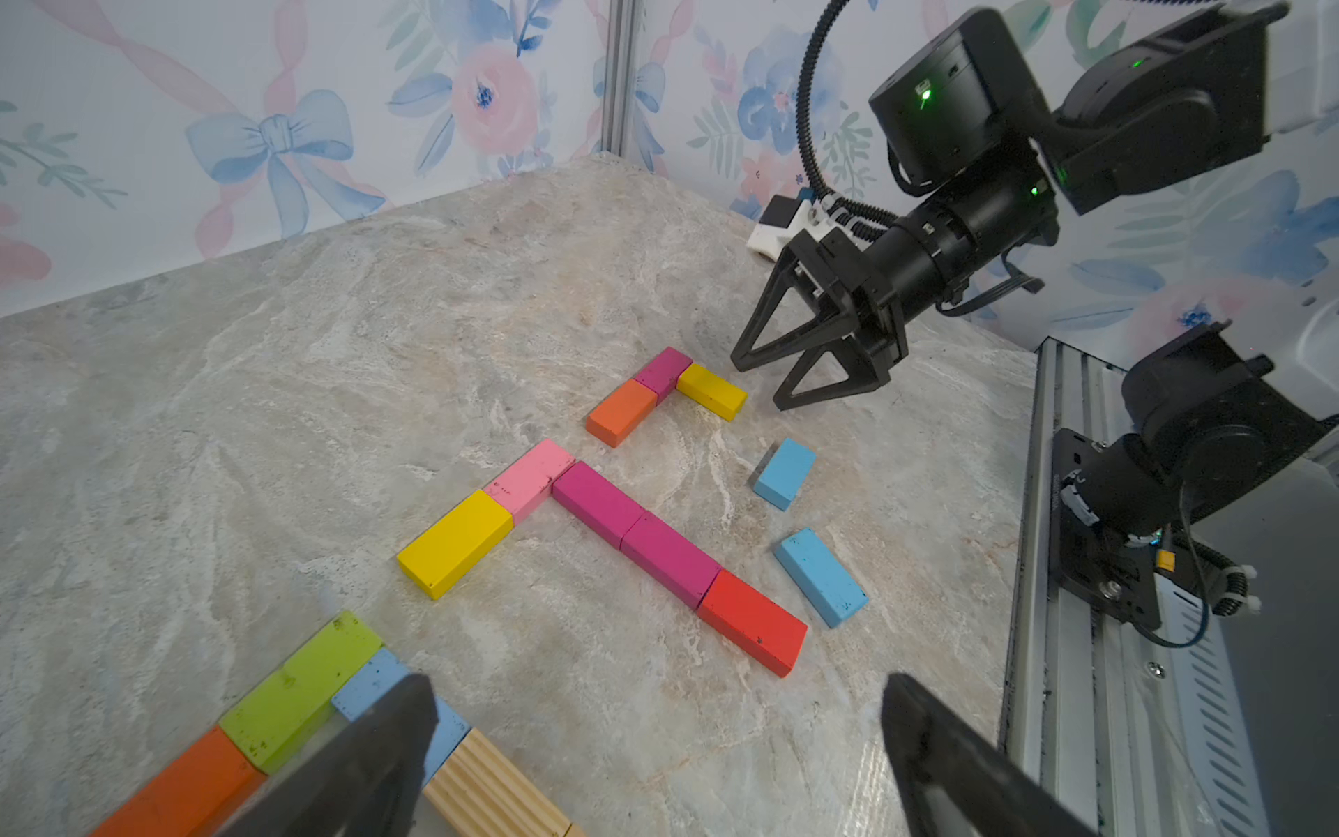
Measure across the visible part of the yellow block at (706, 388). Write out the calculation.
True size ~ 5.9 cm
Edge pixels: (683, 374), (740, 409)
Size in pixels = sqrt((740 - 683)**2 + (409 - 374)**2) = 67 px
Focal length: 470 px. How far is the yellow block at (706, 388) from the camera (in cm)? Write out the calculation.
Depth = focal length * true size / size in pixels = 470 * 5.9 / 67 = 41.4 cm
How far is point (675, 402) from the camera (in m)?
0.414
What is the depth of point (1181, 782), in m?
0.272
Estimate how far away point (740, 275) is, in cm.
58.4
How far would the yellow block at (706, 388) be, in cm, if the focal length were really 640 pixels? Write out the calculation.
Depth = focal length * true size / size in pixels = 640 * 5.9 / 67 = 56.4 cm
